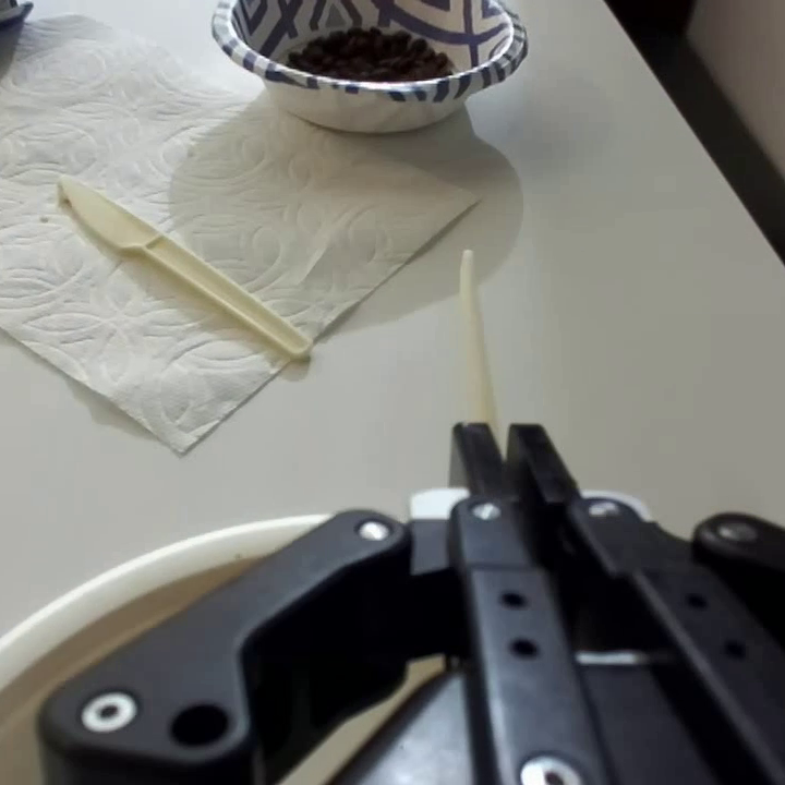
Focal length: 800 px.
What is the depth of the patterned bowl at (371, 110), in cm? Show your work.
True size ≈ 12.4 cm
Edges: (241, 66), (518, 66)
Size in pixels = 518 − 241 = 277 px
Distance = focal length × true size / size in pixels = 800 × 12.4 / 277 = 35.8 cm
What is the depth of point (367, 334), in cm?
28.7
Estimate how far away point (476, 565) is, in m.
0.107
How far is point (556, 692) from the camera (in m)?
0.080
